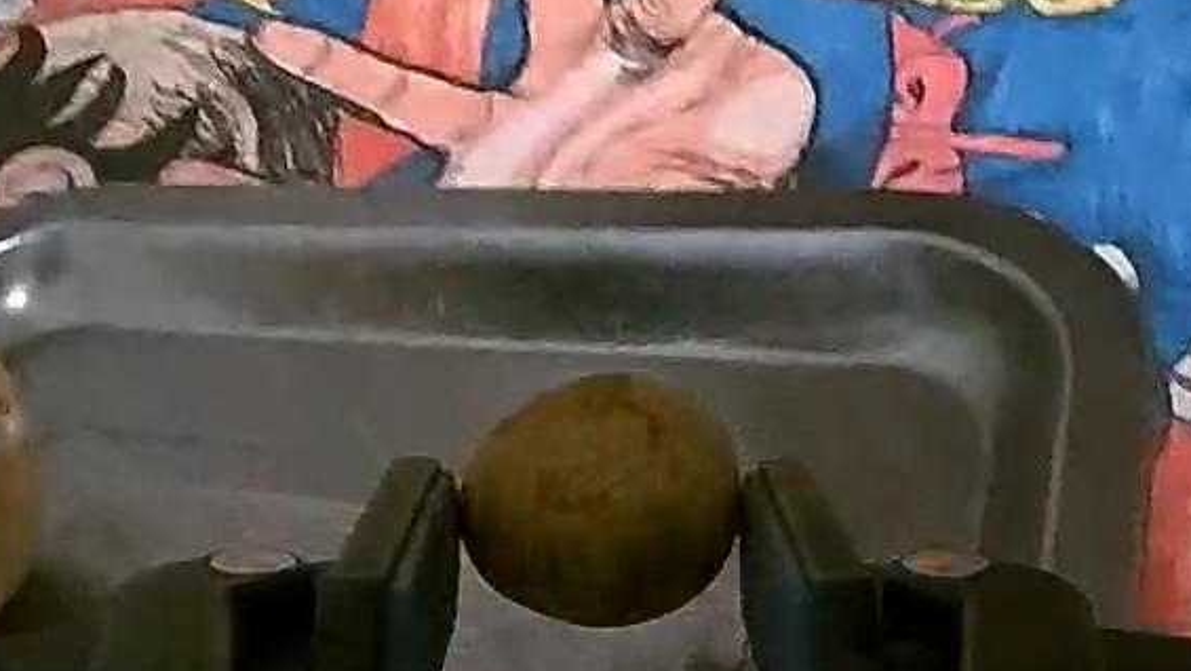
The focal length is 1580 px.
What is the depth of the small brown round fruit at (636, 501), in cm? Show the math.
Physical size ≈ 2.3 cm
Opposite edges: (462, 501), (740, 501)
Size in pixels = 740 − 462 = 278 px
Distance from the camera = focal length × physical size ÷ size in pixels = 1580 × 2.3 ÷ 278 = 13.1 cm
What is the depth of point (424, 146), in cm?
27.5
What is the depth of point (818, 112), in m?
0.248
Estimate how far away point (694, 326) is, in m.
0.219
